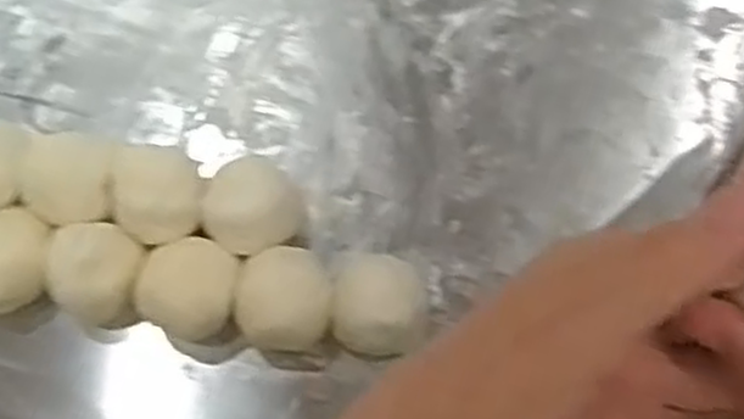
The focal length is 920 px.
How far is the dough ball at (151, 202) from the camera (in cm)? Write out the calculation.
Opposite edges: (153, 144), (153, 247)
Actual size ≈ 4.7 cm
Size in the image = 247 - 144 = 103 px
Distance from the camera = focal length × actual size / size in the image = 920 × 4.7 / 103 = 42.0 cm
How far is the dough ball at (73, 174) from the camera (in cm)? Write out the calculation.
Opposite edges: (19, 180), (110, 180)
Actual size ≈ 4.2 cm
Size in the image = 110 - 19 = 91 px
Distance from the camera = focal length × actual size / size in the image = 920 × 4.2 / 91 = 42.5 cm
